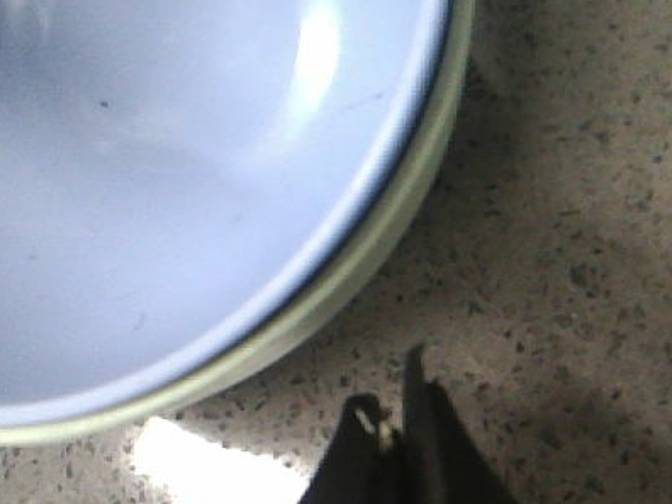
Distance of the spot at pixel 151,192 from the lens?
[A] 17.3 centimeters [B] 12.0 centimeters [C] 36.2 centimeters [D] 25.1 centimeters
A
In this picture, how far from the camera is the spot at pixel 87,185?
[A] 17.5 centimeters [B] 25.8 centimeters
A
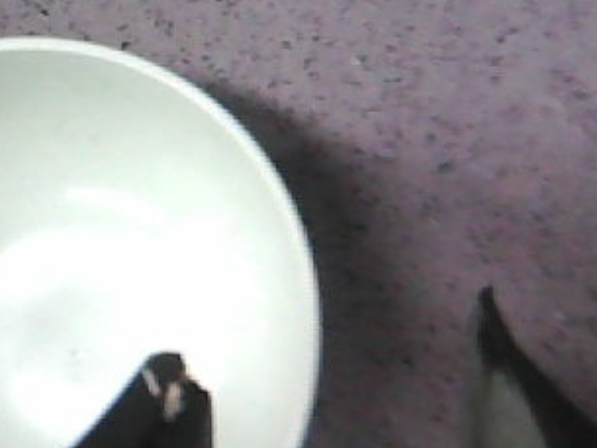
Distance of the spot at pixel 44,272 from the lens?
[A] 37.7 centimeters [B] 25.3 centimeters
B
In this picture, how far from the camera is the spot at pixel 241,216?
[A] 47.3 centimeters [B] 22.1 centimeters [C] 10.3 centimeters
B
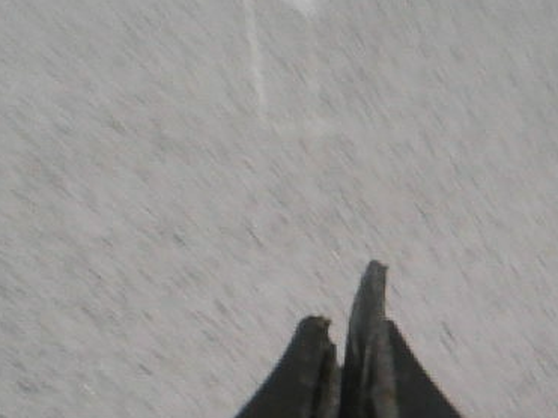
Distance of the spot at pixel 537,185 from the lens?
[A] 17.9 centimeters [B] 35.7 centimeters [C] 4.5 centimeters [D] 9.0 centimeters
B
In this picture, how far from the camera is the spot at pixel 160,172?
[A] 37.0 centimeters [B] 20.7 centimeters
A
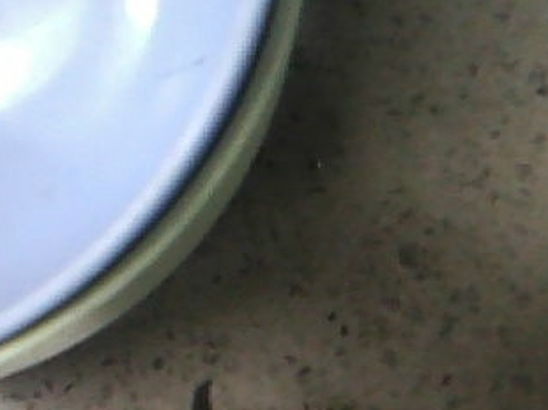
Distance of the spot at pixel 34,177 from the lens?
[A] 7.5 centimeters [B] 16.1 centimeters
B
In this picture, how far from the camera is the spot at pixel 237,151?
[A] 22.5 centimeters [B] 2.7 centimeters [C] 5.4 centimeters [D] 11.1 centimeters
D
